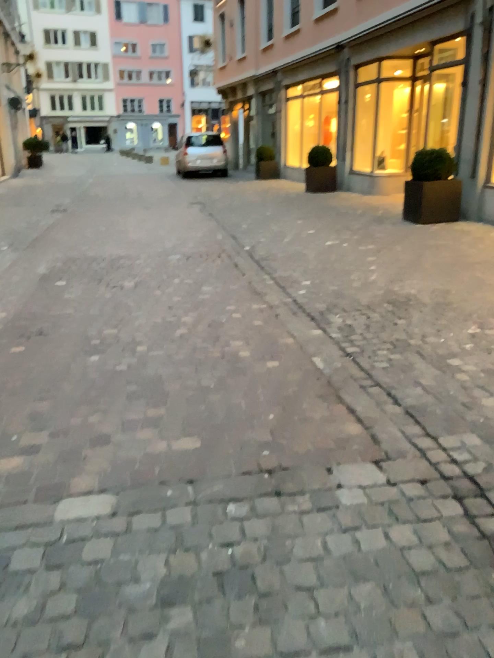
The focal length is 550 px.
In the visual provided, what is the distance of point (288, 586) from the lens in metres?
1.65

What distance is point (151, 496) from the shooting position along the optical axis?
2.05 m

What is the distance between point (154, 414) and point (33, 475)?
25.5 inches

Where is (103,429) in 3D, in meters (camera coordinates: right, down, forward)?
(-0.66, 0.50, 2.54)

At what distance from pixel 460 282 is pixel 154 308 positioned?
2677 millimetres

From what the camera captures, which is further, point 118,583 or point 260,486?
point 260,486

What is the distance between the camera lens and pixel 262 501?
2.01m

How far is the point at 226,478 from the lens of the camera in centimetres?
215

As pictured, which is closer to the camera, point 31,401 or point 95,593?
point 95,593

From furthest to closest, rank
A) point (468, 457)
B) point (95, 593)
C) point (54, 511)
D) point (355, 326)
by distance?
1. point (355, 326)
2. point (468, 457)
3. point (54, 511)
4. point (95, 593)

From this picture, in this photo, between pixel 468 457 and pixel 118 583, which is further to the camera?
pixel 468 457

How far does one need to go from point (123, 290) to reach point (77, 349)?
1461 mm

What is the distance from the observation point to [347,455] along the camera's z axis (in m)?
2.32

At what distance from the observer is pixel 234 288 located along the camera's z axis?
16.3ft

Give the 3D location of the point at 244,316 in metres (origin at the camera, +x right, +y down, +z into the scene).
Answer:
(-0.01, -0.04, 4.16)

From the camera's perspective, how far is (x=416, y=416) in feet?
8.66

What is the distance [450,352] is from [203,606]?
2.36m

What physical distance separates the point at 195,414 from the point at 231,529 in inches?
33.9

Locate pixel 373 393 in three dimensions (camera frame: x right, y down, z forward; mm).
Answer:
(668, 376, 2896)

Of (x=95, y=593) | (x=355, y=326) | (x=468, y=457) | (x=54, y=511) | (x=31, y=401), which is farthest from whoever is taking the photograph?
(x=355, y=326)

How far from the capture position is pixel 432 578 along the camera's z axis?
5.49 ft

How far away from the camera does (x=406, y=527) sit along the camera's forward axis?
1.89 m

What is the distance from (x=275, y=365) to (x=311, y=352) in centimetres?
32
